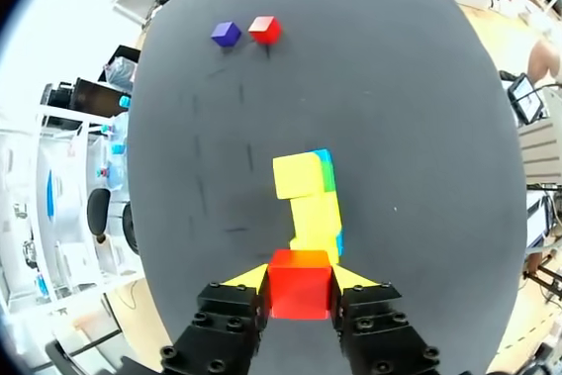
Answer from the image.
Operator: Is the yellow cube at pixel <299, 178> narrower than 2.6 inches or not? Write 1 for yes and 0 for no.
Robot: 1
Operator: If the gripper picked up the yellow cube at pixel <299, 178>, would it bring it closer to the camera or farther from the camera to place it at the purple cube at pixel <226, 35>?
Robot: Farther
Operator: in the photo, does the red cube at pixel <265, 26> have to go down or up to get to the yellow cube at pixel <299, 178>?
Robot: Down
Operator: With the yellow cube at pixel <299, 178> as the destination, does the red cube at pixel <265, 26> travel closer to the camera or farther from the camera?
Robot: Closer
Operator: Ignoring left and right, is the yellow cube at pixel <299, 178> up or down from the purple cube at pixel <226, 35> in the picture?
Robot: Down
